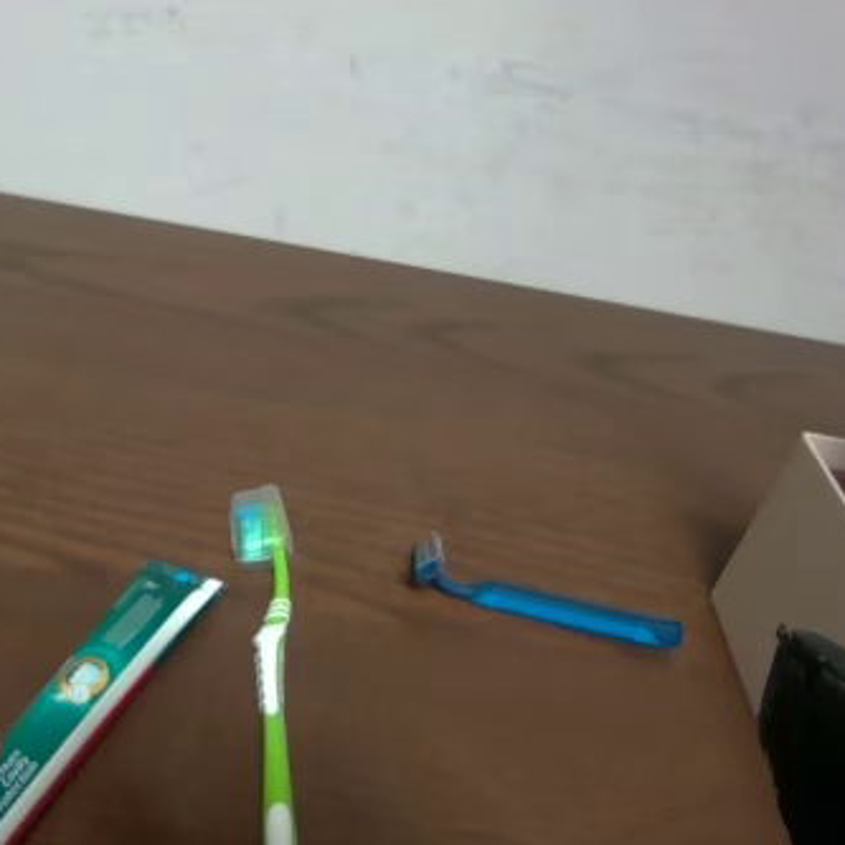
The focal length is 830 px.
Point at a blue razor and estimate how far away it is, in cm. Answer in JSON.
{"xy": [617, 625], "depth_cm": 32.9}
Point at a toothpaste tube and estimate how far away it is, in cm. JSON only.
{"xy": [41, 752], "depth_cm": 23.2}
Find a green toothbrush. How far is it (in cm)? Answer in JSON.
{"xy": [262, 541], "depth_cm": 33.0}
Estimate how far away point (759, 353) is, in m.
0.595
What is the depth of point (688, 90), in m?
0.541
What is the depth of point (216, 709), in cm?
27.5
